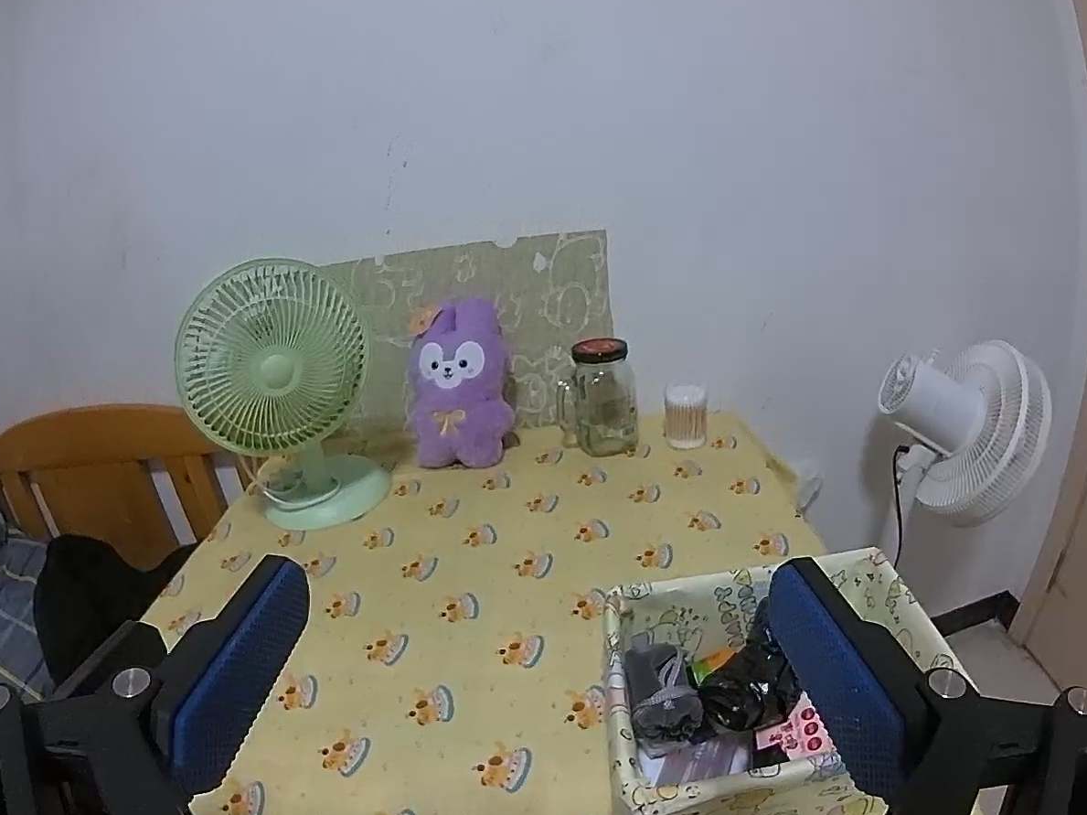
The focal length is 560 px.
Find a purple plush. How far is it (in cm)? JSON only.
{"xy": [462, 418], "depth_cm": 72.1}
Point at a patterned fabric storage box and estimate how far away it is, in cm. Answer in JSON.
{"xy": [772, 806], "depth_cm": 20.2}
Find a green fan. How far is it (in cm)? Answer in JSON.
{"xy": [269, 344], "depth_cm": 52.0}
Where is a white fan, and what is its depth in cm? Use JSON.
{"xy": [975, 413], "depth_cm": 62.6}
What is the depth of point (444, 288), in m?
0.777
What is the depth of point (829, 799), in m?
0.207
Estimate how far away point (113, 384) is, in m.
0.816
